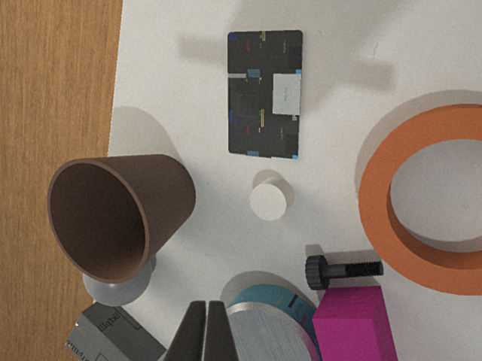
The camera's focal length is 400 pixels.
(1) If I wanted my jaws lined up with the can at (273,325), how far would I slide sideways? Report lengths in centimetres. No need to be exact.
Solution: Looks like 3 cm right.
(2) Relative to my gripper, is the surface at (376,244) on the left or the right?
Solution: Right.
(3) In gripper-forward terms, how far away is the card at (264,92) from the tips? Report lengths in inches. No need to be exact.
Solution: 7 in from the fingertips.
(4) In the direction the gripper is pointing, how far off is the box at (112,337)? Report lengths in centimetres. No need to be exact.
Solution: About 18 cm.
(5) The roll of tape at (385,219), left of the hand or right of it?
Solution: I'd say right.
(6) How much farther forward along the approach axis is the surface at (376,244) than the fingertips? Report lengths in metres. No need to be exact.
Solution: 0.11 m along the approach axis.
